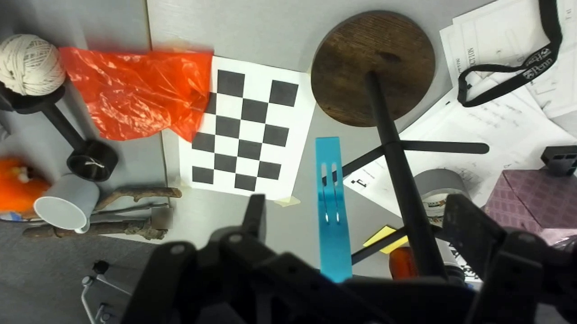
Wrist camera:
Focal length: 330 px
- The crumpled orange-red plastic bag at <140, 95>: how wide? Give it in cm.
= 18.6
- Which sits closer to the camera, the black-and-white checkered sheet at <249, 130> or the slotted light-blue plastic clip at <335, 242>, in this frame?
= slotted light-blue plastic clip
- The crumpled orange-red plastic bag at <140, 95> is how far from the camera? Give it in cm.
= 49.3
